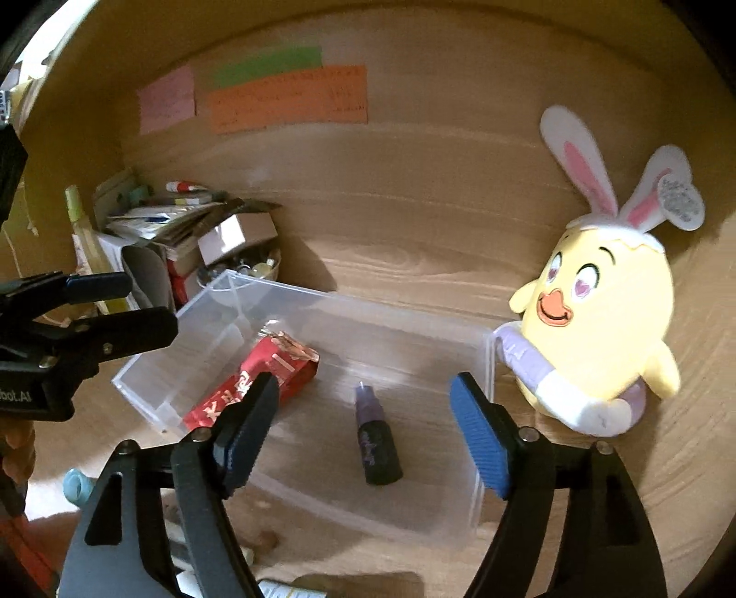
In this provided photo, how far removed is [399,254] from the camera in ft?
1.049

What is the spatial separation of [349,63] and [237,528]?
412 millimetres

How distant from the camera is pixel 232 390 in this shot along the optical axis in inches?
9.06

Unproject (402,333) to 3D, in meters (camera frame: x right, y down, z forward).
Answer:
(0.033, 0.023, 0.237)

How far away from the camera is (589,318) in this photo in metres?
0.151

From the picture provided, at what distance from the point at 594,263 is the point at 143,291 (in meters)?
0.442

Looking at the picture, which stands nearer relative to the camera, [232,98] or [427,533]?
[427,533]

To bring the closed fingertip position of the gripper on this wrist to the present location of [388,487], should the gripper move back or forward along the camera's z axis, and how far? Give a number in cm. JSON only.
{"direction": "forward", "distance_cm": 5.0}

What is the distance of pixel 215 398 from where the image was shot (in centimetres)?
22.2

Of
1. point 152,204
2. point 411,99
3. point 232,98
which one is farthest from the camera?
point 152,204

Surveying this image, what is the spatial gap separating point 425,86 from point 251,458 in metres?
0.299

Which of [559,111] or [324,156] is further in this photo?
[324,156]

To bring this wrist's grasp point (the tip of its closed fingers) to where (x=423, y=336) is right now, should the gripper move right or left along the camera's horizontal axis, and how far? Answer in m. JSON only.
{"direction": "right", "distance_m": 0.049}

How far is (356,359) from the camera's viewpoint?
0.907 feet

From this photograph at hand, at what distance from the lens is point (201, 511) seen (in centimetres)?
4.3

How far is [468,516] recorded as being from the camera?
0.154 meters

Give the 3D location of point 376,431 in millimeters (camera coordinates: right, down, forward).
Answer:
(10, 89, 188)

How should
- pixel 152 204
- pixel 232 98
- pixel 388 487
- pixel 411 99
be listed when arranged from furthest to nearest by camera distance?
1. pixel 152 204
2. pixel 232 98
3. pixel 411 99
4. pixel 388 487

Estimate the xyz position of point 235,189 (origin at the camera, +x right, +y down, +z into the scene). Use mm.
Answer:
(-168, -153, 326)

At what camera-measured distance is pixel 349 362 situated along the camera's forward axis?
27.6 centimetres

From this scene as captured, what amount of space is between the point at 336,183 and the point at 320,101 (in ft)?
0.313

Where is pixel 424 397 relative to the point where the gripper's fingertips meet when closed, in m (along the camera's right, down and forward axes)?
(0.055, 0.046, 0.116)

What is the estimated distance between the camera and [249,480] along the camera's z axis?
0.178 metres

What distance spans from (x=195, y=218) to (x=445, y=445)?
0.354m

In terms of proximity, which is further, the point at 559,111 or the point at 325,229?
the point at 325,229

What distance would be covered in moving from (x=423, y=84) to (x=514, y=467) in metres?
0.288

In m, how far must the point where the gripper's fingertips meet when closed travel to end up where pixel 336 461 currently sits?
0.110
